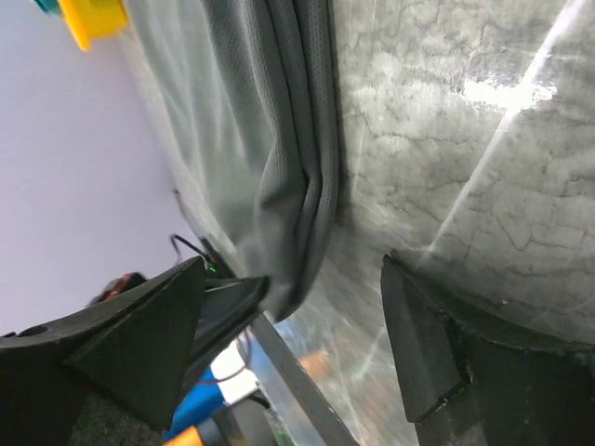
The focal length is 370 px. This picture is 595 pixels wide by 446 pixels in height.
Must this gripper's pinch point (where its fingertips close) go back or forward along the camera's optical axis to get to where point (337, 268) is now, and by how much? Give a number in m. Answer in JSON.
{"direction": "forward", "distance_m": 0.050}

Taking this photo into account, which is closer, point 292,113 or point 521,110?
point 521,110

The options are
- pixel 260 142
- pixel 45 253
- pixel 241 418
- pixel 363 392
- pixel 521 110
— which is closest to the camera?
pixel 521 110

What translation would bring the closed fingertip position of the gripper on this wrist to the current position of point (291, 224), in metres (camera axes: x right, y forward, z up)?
(0.000, 0.005, 0.017)

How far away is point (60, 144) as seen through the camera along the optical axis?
664 millimetres

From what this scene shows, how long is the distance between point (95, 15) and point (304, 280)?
444mm

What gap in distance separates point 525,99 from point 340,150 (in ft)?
0.255

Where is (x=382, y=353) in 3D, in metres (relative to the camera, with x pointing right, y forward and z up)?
(0.041, 0.193, -0.070)

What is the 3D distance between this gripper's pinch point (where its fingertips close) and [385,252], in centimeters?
3.8

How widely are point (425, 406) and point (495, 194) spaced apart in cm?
5.8

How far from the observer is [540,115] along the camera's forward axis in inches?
2.93

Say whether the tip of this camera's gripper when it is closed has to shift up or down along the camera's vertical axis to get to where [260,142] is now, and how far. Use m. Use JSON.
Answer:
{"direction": "up", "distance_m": 0.053}

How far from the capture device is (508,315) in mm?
104

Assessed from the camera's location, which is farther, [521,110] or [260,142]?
[260,142]

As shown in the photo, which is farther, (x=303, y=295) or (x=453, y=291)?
(x=303, y=295)

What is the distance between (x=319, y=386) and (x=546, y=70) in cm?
35.2

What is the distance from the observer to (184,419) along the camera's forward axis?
8.167 feet

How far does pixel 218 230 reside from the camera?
0.500 m

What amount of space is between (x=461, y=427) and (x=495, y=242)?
4.8 cm

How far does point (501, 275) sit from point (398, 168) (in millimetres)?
45

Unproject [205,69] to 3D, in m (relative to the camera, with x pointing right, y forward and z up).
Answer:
(-0.053, 0.194, 0.081)

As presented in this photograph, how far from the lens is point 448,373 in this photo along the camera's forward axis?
0.079 metres

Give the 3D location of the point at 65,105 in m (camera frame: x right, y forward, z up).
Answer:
(-0.425, 0.642, 0.206)

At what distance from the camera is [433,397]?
0.088 metres

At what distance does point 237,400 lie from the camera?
230.9 centimetres

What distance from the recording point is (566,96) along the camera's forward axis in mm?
69

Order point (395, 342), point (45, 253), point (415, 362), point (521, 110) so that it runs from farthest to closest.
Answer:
point (45, 253) > point (395, 342) > point (415, 362) > point (521, 110)
